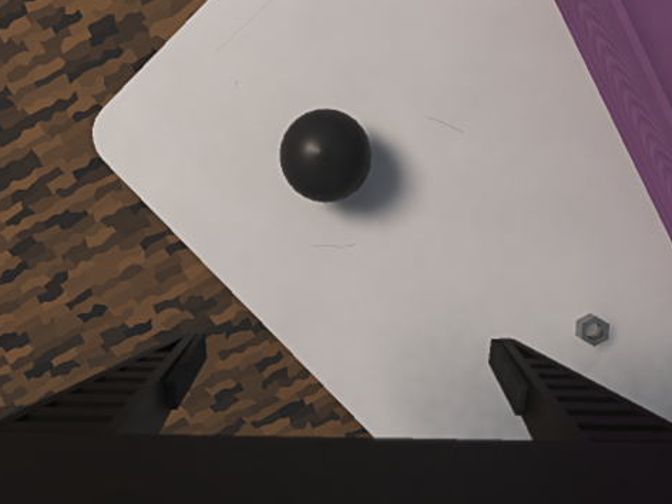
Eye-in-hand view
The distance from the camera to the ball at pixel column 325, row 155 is 195 millimeters.
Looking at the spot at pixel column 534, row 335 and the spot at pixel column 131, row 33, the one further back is the spot at pixel column 131, row 33.
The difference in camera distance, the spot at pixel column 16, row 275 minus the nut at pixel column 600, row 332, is 809 millimeters.
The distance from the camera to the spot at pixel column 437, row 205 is 234 millimeters.
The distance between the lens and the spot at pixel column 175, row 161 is 239 millimeters.
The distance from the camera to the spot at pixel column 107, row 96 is 991 millimeters.
